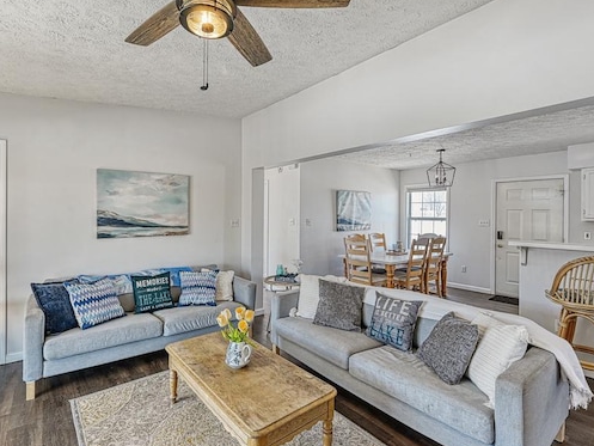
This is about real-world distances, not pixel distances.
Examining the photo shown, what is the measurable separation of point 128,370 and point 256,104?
10.1ft

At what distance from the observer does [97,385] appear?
2709 mm

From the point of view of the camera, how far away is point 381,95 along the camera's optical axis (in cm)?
272

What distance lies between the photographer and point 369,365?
2283 mm

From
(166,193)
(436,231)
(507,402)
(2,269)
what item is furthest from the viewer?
(436,231)

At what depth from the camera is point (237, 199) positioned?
14.9ft

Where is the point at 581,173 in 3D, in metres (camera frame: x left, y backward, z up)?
(-4.13, -5.09, 0.72)

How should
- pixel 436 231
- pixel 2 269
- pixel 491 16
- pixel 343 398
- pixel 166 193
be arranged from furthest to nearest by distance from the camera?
pixel 436 231, pixel 166 193, pixel 2 269, pixel 343 398, pixel 491 16

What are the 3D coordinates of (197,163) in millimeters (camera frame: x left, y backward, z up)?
(1285, -4210, 770)

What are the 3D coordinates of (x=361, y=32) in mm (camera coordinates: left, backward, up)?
(-445, -2346, 1330)

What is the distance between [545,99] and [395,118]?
0.95 metres

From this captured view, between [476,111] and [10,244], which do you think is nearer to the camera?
[476,111]

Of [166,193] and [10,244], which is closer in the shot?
[10,244]

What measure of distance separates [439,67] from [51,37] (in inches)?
106

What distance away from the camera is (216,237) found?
4.39 meters

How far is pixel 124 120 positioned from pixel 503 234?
20.5 feet

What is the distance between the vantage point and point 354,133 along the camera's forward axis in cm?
295

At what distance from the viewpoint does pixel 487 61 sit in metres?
2.13

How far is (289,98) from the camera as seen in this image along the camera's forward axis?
3681mm

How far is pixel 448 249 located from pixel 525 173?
187 cm

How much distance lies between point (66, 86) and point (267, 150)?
2.13 metres

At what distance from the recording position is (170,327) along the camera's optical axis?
123 inches

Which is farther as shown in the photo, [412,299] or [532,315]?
[532,315]
